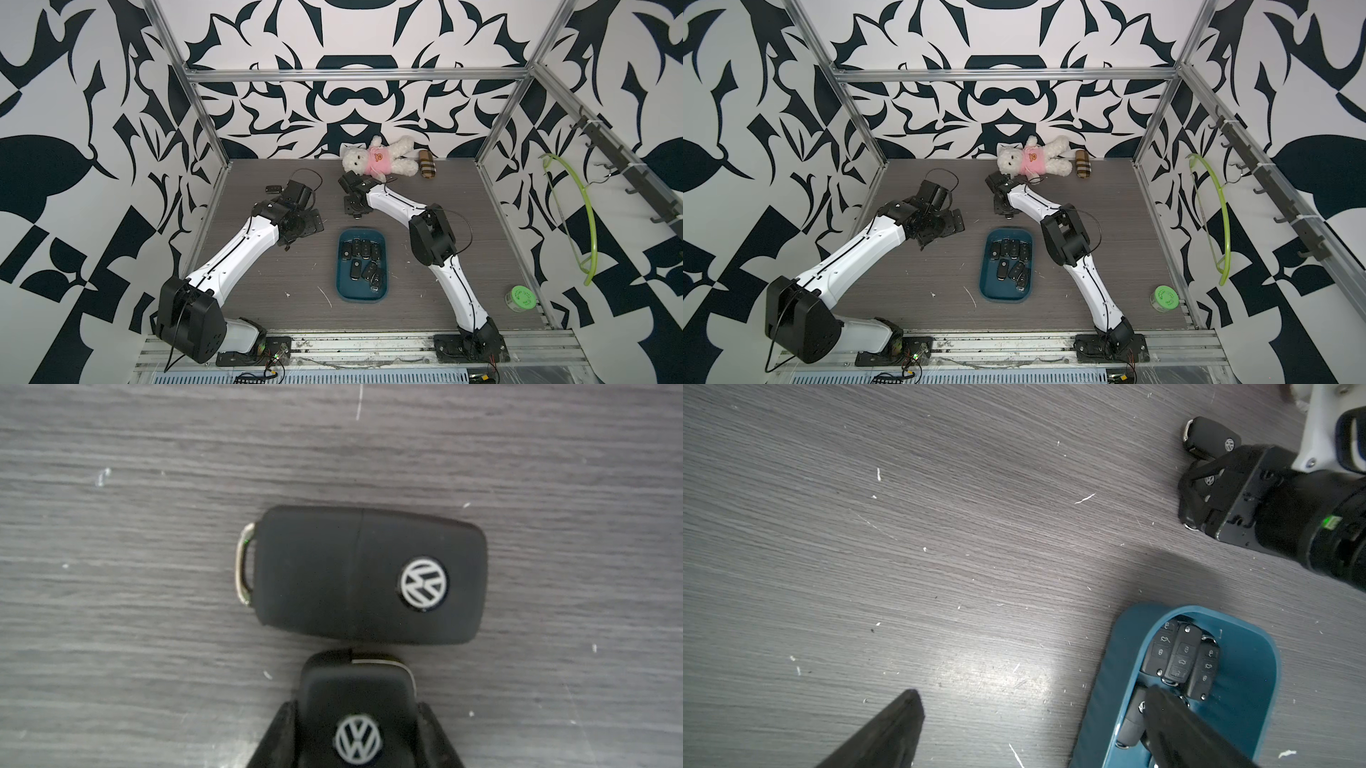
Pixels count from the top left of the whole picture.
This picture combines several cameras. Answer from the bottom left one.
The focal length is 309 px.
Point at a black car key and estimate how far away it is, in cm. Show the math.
Pixel: (358, 745)
Edge pixels: (296, 732), (416, 733)
Apparent span = √((416 - 296)² + (733 - 732)²) = 120 px
True span ≈ 3.1 cm
Depth = focal length × true span / apparent span = 309 × 3.1 / 120 = 8.0 cm
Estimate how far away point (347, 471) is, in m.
0.094
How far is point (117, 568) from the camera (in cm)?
9.4
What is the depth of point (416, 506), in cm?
9.4
